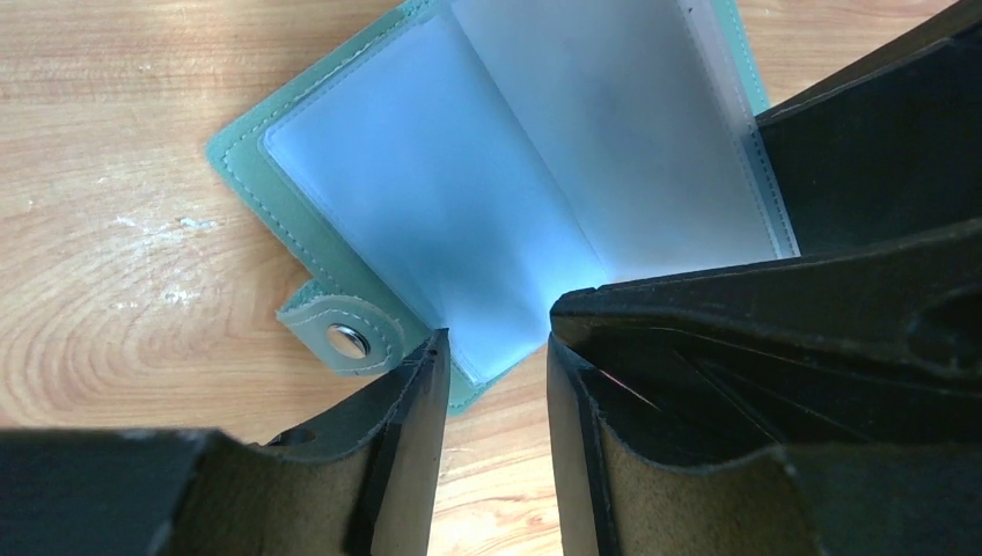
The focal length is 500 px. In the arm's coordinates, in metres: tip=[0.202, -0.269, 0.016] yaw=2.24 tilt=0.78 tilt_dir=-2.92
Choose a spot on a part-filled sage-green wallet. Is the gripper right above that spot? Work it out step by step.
Part-filled sage-green wallet: at (510, 156)
Where the gripper would land: (490, 338)
Gap right in the image ≈ 0.004 m
Gap up in the image ≈ 0.054 m
Image right, in the arm's axes = (cos(yaw), sin(yaw)) = (cos(2.24), sin(2.24)) = (-0.620, 0.784)
Image up, in the arm's axes = (-sin(yaw), cos(yaw)) = (-0.784, -0.620)
Move = gap right · image right + gap up · image up = 0.004 · (-0.620, 0.784) + 0.054 · (-0.784, -0.620) = (-0.045, -0.030) m
New position = tip + move = (0.202, -0.269) + (-0.045, -0.030) = (0.157, -0.299) m
Length of the move = √((-0.045)² + (-0.030)²) = 0.054 m
Lined up (within 0.02 m)? 0.054 ≥ 0.02, so no
